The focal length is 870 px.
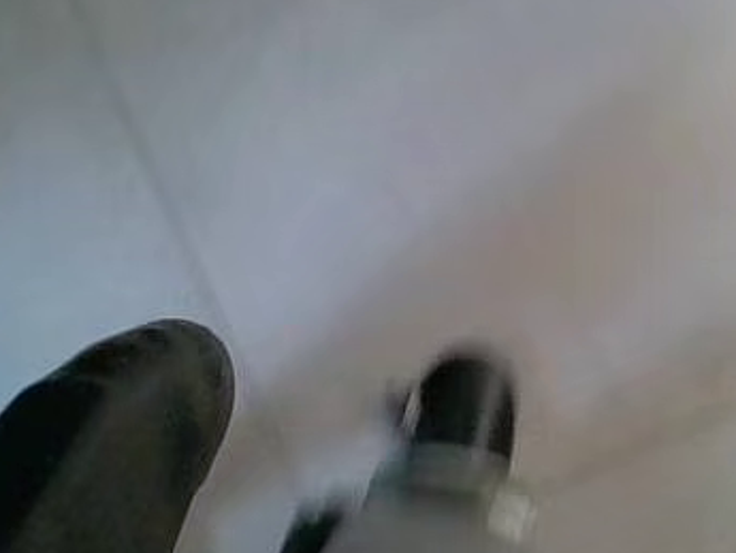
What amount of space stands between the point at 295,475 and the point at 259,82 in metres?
0.284

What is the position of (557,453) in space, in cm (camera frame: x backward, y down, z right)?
(-58.4, 12.1, 13.0)

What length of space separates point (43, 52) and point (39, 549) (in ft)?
2.181

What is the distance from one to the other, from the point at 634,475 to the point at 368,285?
0.225 metres

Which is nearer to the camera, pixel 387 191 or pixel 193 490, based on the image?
pixel 193 490

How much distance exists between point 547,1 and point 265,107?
21.1 cm

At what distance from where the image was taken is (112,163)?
65.0 centimetres

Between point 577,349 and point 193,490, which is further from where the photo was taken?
point 577,349

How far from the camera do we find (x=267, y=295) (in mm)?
631

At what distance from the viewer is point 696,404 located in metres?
0.565

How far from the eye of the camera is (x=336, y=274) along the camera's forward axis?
622mm

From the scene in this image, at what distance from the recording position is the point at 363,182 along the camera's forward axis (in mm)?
617

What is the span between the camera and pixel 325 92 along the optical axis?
62.0cm

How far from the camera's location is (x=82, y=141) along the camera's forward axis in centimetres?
65.5

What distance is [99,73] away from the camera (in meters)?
0.652

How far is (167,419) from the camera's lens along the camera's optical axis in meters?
0.088

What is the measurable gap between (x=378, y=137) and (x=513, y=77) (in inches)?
4.04

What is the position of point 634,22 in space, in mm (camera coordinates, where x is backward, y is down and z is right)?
(-575, -172, 181)

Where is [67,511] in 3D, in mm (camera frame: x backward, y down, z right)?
(-68, 18, -23)

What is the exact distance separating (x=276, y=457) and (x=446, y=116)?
27.3cm
